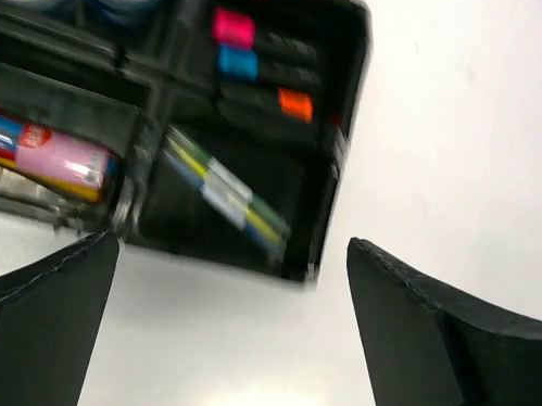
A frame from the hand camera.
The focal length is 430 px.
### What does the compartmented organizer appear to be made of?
Dark plastic

### Depth ordering question: the tray at pixel x=347, y=96 in front of the table at pixel x=507, y=150 relative to the camera? Return a boolean.
true

### Which is further into the scene, the surface at x=100, y=94 or the surface at x=498, y=199?
The surface at x=498, y=199 is farther.

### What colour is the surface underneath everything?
The surface is white.

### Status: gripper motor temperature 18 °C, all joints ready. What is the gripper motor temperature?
The gripper motor temperature is 18 °C.

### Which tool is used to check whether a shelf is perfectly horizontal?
A spirit level

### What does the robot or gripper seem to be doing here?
It seems to be picking up or putting away small items in an organizer.

